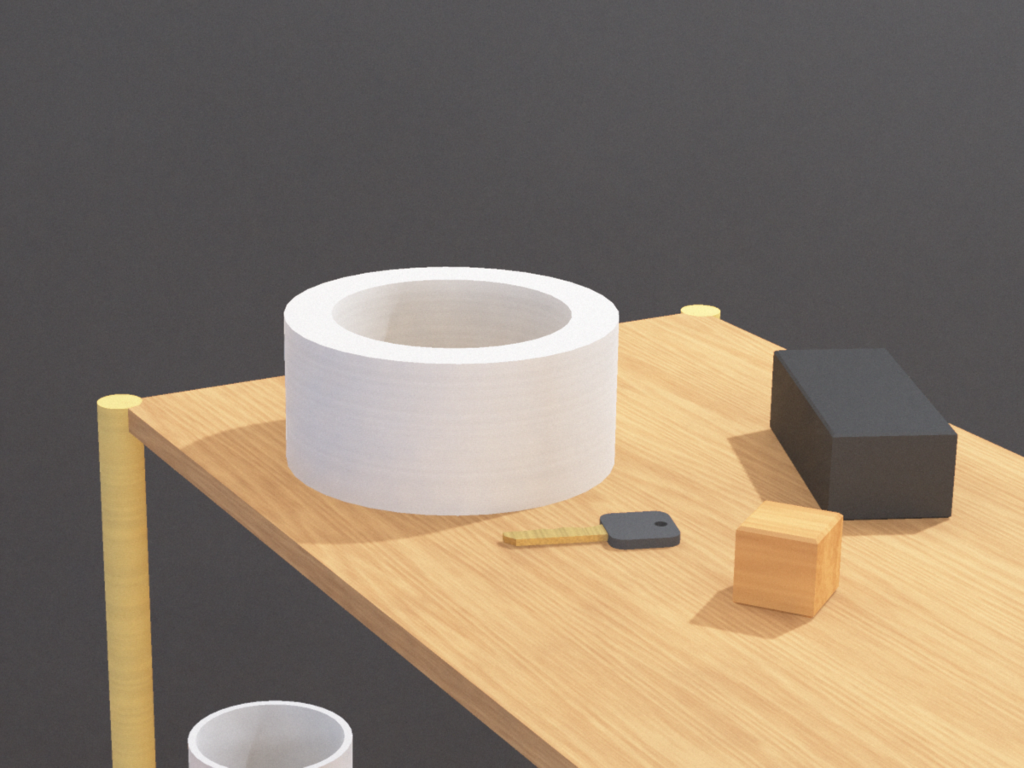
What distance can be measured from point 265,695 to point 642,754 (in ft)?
2.723

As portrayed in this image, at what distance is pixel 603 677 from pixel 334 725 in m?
0.388

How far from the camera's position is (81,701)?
136.6cm

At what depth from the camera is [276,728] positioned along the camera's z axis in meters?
0.986

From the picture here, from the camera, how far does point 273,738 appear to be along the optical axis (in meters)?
0.987

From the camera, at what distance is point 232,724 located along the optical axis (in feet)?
3.210

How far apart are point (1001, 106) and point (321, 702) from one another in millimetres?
514

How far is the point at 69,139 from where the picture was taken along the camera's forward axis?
4.139 ft

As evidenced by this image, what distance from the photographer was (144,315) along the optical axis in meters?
1.293

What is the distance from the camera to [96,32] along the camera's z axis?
1243 mm

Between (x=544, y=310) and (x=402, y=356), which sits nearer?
(x=402, y=356)

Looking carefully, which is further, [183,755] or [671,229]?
[183,755]

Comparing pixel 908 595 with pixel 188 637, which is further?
pixel 188 637

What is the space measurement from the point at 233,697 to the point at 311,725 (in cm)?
39.6

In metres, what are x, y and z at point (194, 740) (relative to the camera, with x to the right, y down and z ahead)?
(-0.129, 0.144, 0.950)

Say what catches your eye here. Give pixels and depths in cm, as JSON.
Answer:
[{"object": "key", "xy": [608, 531], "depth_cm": 68.8}]

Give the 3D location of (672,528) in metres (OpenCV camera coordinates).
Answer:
(0.047, 0.043, 0.691)

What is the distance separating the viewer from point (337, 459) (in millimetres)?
714
